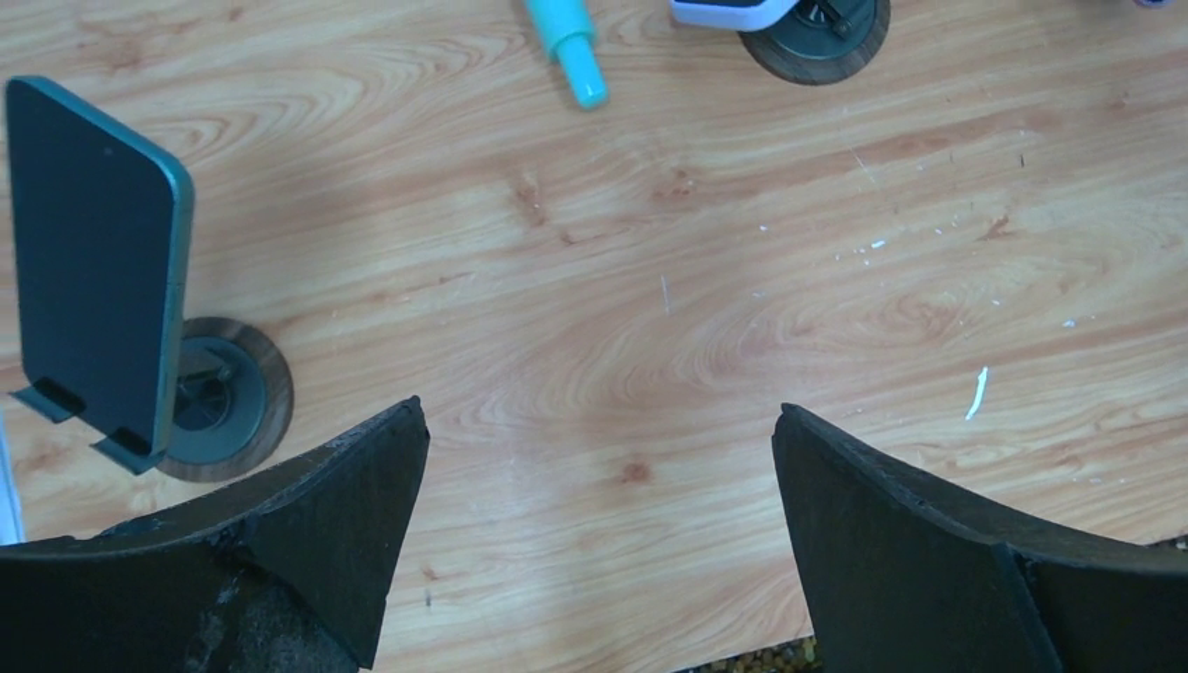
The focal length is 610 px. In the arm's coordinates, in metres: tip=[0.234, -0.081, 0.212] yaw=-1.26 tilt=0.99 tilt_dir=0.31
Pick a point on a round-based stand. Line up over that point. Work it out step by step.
Round-based stand: pixel (818, 45)
Spot straight below the gripper: (598, 406)
Error right in the image ~ 0.129 m
Error up in the image ~ 0.214 m
Image right, in the arm's axes = (cos(yaw), sin(yaw)) = (cos(-1.26), sin(-1.26)) = (0.306, -0.952)
Image up, in the arm's axes = (-sin(yaw), cos(yaw)) = (0.952, 0.306)
Move = error right * image right + error up * image up = 0.129 * (0.306, -0.952) + 0.214 * (0.952, 0.306) = (0.243, -0.057) m
Target = tip + move = (0.234, -0.081) + (0.243, -0.057) = (0.477, -0.138) m
Length of the move = sqrt(0.243**2 + (-0.057)**2) = 0.250 m
Lined up before the move (within 0.02 m)? 0.250 >= 0.02, so no
